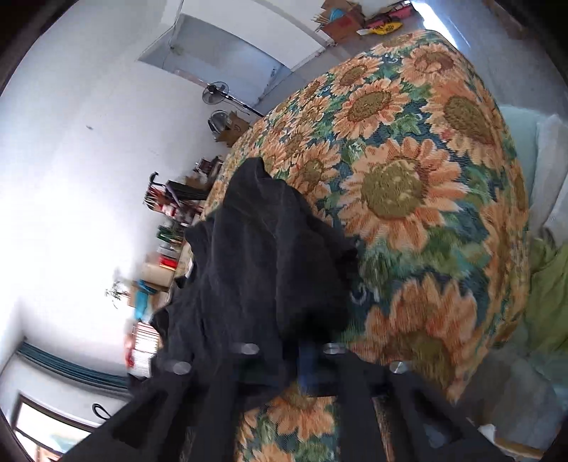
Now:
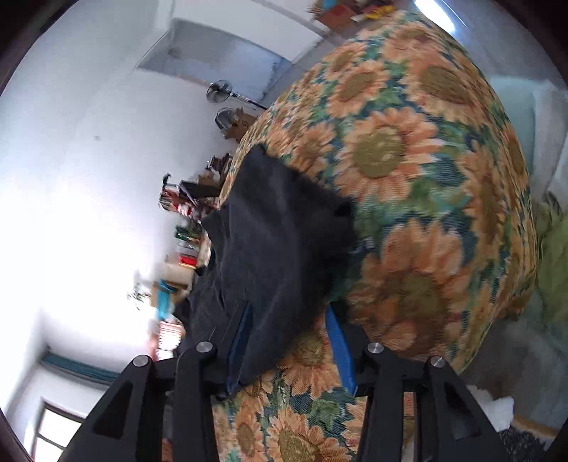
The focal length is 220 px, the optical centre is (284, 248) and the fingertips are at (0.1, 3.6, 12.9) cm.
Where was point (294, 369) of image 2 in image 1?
[280, 407]
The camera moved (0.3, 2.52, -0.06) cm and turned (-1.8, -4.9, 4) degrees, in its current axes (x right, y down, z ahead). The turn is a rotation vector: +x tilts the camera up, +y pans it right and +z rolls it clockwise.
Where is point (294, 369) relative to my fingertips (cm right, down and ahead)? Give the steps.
Same point in image 1: (280, 407)
Lens distortion: too large to triangulate
Depth by eye ≈ 14.6 cm
Right of the camera ≈ 0.7 cm
Down from the camera ≈ 9.0 cm
Offset = (right, down, depth) - fingertips = (0.7, 9.0, 14.6) - (0.1, 3.6, 12.9) = (0.6, 5.4, 1.7) cm
Would closing now pinch that exact spot? no
